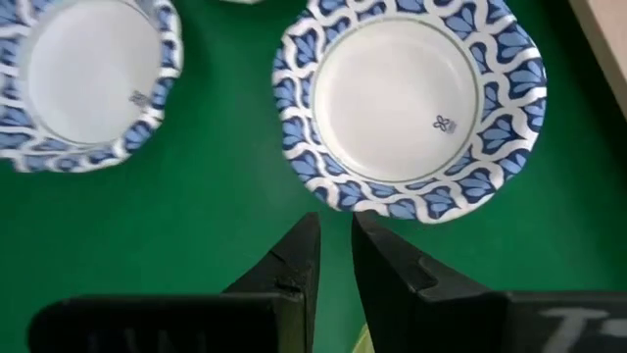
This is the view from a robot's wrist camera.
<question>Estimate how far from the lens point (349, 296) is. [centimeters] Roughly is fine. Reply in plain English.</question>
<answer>The photo places point (349, 296) at a depth of 26 cm.</answer>
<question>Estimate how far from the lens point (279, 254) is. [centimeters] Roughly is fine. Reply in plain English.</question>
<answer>From the viewpoint of this photo, point (279, 254) is 7 cm away.</answer>
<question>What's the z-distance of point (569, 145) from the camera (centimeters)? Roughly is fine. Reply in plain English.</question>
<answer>Point (569, 145) appears at a camera distance of 24 cm.</answer>
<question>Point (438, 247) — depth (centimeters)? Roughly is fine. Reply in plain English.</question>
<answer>Along the camera's viewing axis, point (438, 247) is 25 cm out.</answer>
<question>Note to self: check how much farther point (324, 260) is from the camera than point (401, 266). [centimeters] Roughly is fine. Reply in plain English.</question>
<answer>Along the viewing axis, point (324, 260) lies beyond point (401, 266) by 19 cm.</answer>
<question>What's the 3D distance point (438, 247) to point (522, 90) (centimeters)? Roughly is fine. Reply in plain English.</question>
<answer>distance from point (438, 247) to point (522, 90) is roughly 13 cm</answer>
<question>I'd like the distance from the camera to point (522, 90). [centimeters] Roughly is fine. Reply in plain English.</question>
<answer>The range from the camera to point (522, 90) is 21 cm.</answer>
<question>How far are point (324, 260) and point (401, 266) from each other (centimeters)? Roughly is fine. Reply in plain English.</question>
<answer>The 3D distance between point (324, 260) and point (401, 266) comes to 20 cm.</answer>
